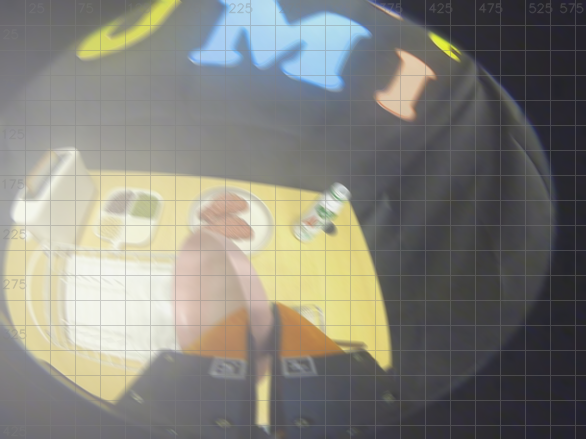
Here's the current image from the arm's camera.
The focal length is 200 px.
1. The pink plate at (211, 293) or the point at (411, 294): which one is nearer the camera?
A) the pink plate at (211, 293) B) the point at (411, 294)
A) the pink plate at (211, 293)
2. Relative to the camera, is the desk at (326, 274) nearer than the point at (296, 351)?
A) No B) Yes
A) No
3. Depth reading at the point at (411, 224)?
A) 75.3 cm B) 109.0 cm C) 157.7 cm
A) 75.3 cm
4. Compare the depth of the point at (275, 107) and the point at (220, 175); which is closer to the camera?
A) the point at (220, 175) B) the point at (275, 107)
B) the point at (275, 107)
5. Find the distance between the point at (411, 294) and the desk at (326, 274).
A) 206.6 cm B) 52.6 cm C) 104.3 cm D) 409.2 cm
B) 52.6 cm
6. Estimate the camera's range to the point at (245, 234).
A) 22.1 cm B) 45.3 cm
B) 45.3 cm
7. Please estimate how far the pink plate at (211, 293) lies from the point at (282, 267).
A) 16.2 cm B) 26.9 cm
B) 26.9 cm
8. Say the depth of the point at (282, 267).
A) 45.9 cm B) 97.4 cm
A) 45.9 cm
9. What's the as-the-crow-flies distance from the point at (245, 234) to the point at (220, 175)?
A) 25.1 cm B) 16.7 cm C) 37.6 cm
A) 25.1 cm
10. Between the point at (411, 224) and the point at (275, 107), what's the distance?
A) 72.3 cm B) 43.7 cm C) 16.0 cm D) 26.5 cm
A) 72.3 cm
